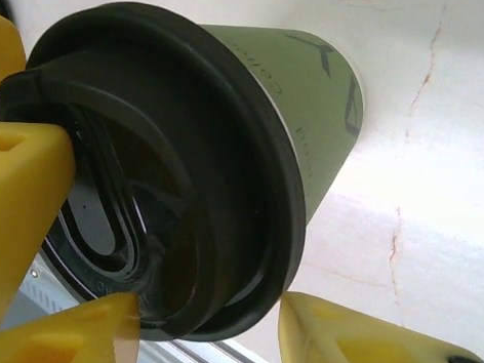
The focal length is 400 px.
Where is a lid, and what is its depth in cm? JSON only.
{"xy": [186, 158], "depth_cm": 7.4}
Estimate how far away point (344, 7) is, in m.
0.160
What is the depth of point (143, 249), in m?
0.090
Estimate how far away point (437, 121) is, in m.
0.154
